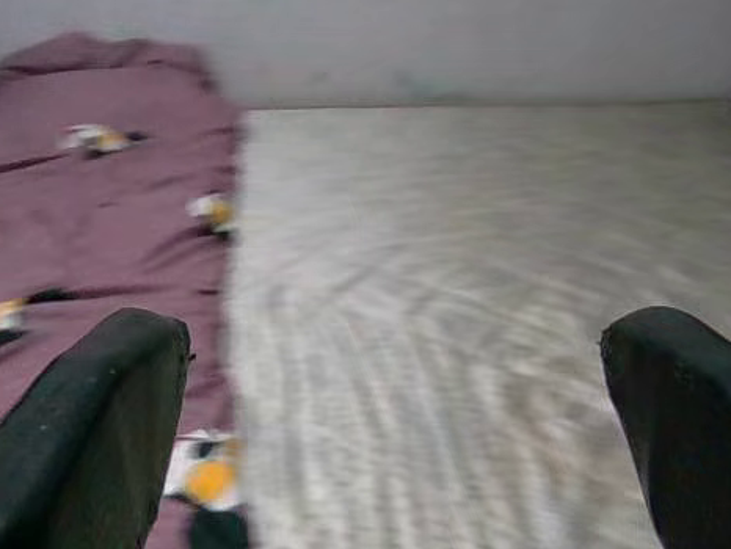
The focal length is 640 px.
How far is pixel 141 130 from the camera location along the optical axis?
1.056 metres

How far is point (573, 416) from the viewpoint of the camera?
23.56 inches

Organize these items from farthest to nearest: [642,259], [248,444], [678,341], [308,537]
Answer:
1. [642,259]
2. [248,444]
3. [308,537]
4. [678,341]

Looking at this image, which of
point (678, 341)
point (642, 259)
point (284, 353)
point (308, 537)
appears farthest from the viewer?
point (642, 259)

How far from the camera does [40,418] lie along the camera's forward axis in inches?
2.52

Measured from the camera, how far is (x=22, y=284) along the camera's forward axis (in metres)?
0.703

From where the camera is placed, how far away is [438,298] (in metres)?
0.755

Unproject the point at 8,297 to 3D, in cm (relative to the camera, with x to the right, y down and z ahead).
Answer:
(-38.9, 2.5, 68.2)

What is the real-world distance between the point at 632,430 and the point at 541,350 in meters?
0.605

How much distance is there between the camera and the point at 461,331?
2.300ft

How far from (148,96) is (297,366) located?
690mm

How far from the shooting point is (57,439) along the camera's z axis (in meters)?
0.062

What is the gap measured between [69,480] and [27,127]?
3.597 ft

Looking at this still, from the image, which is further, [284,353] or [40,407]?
[284,353]

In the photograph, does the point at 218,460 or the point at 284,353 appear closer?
the point at 218,460

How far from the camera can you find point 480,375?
0.642m

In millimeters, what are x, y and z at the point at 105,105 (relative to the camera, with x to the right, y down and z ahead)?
(-440, -285, 1075)

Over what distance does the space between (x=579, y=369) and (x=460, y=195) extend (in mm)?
413

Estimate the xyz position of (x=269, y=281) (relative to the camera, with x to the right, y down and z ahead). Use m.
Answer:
(-0.117, 0.009, 0.770)

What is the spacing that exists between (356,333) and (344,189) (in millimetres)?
368

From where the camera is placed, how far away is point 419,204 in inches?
37.96

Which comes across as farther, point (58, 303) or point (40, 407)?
point (58, 303)

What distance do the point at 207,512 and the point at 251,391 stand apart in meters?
0.153
